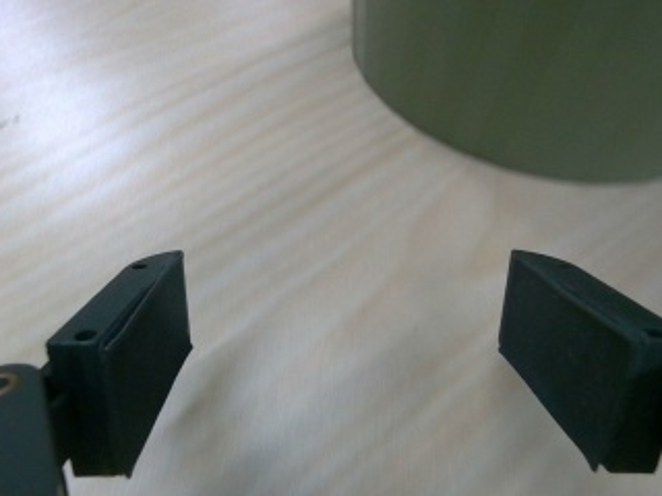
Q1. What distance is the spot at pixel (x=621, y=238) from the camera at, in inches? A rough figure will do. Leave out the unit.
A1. 6

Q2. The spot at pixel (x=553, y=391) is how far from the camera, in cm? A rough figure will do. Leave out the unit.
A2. 8

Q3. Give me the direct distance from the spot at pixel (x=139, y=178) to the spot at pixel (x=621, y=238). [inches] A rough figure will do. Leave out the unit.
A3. 6

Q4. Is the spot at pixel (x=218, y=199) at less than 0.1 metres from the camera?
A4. no

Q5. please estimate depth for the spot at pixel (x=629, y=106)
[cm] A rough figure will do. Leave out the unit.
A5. 14

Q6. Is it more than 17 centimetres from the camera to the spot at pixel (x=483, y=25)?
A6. no

